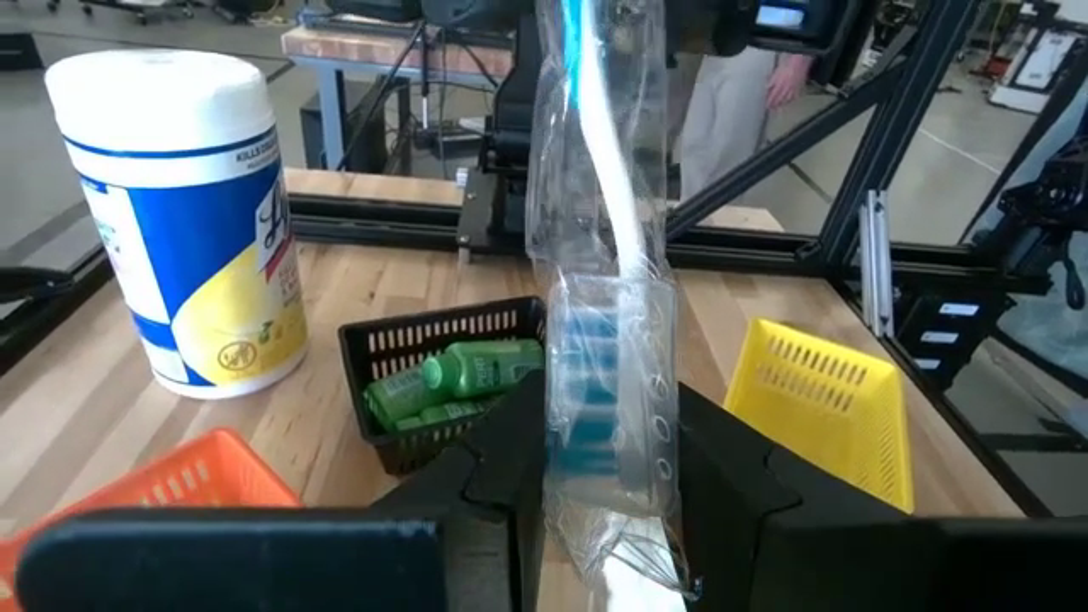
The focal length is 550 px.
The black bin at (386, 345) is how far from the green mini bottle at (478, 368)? Approximately 7.7 cm
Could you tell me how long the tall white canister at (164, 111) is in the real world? Approximately 22.5 cm
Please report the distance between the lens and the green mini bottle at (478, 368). Approximately 38.4 cm
